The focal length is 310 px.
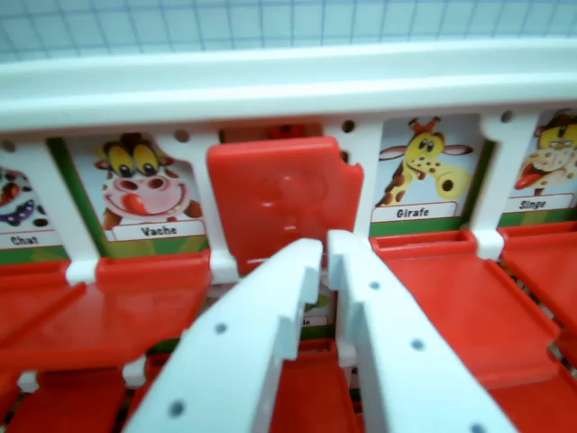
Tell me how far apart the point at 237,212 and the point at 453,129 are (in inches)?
1.90

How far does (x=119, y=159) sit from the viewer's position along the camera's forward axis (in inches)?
2.54

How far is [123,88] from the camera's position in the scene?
0.167ft

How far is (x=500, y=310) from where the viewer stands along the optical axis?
0.193 feet

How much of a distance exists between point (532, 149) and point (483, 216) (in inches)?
0.72

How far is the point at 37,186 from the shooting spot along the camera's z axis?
2.40 inches

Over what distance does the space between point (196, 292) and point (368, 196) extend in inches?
1.63

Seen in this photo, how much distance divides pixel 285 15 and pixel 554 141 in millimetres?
65

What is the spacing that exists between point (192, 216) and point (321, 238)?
0.101 feet

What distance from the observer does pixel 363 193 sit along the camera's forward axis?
67 mm

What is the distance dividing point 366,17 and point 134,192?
0.06m

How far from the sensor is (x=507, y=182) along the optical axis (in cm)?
6.9

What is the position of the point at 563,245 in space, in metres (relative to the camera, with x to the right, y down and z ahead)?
(0.065, 0.009, 0.074)

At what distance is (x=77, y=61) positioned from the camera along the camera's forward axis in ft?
0.17

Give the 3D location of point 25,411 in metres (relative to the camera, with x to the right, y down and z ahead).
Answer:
(-0.072, 0.056, 0.082)

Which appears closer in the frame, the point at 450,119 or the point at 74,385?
the point at 450,119

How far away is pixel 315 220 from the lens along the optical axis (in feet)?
0.21

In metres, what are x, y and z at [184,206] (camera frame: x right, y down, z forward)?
(-0.025, 0.000, 0.072)

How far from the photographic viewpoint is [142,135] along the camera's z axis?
0.205 ft

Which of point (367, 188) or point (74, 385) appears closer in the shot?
point (367, 188)
